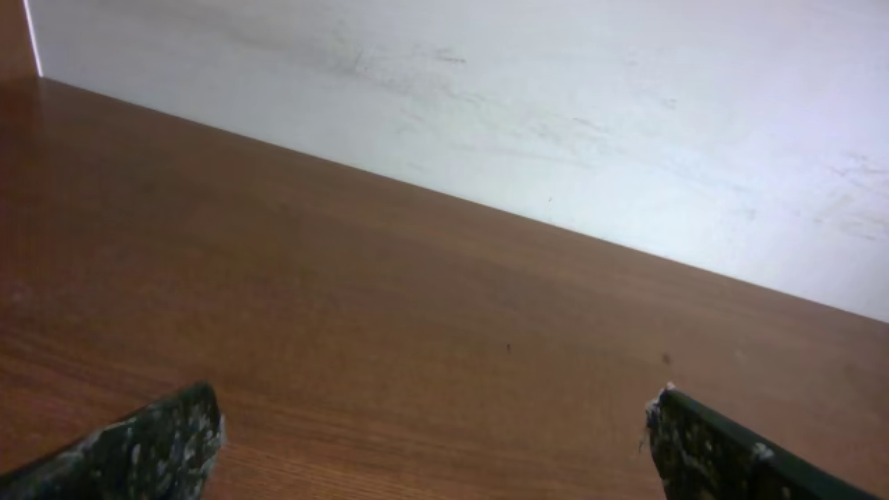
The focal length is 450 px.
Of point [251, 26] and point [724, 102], point [724, 102] is higher.
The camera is 0.242 meters above the tabletop.
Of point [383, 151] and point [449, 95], point [383, 151] is lower.
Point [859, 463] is 0.000 meters above the tabletop.
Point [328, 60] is 0.122 meters above the tabletop.
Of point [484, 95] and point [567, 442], point [484, 95] is higher.
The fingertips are 0.167 meters off the tabletop.
